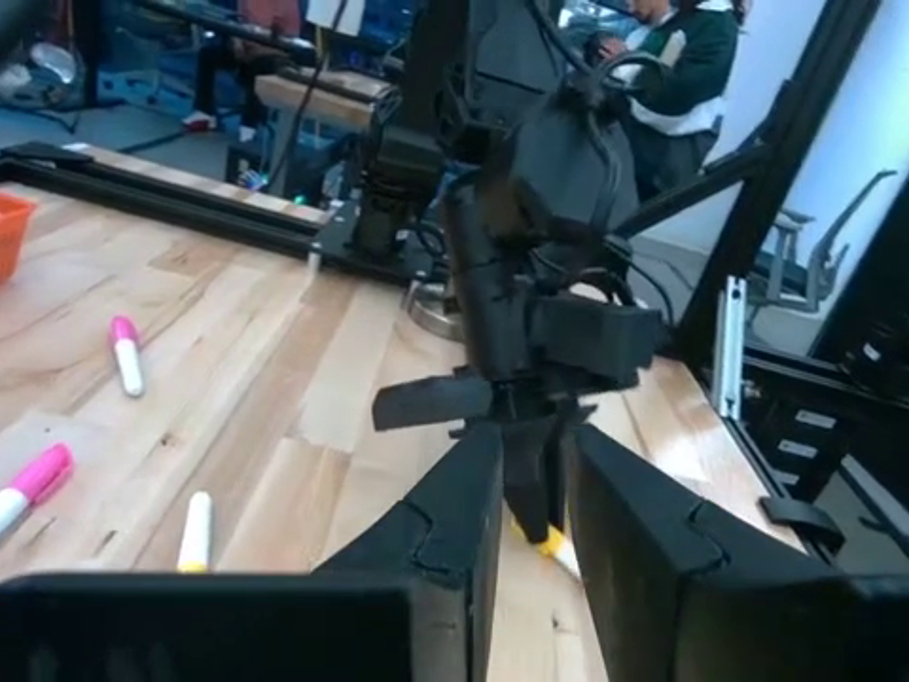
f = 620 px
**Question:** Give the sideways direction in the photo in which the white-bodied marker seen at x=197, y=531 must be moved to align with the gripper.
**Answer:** right

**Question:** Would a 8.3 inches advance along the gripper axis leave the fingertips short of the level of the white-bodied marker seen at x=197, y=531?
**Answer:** Nope

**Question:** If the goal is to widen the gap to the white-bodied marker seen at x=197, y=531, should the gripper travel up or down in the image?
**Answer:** up

